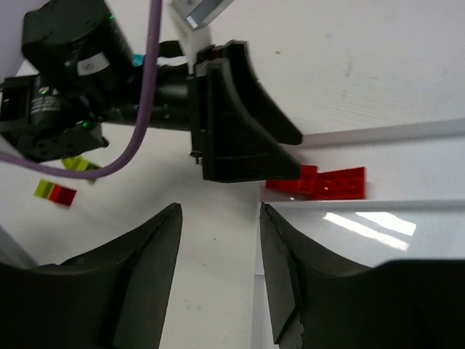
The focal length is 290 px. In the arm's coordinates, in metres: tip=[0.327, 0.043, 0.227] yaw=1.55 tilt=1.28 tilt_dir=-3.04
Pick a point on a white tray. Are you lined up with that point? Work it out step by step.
White tray: pixel (410, 217)
Where the gripper would land if it went straight down: (296, 254)
Error right in the image ≈ 0.122 m
Error up in the image ≈ 0.033 m
Image right, in the arm's axes = (cos(yaw), sin(yaw)) = (cos(1.55), sin(1.55)) = (0.021, 1.000)
Image up, in the arm's axes = (-sin(yaw), cos(yaw)) = (-1.000, 0.021)
Move = error right × image right + error up × image up = 0.122 × (0.021, 1.000) + 0.033 × (-1.000, 0.021) = (-0.030, 0.123) m
New position = tip + move = (0.327, 0.043) + (-0.030, 0.123) = (0.297, 0.166) m
Length of the move = √((-0.030)² + 0.123²) = 0.127 m
Lined up (within 0.02 m)? 0.127 ≥ 0.02, so no
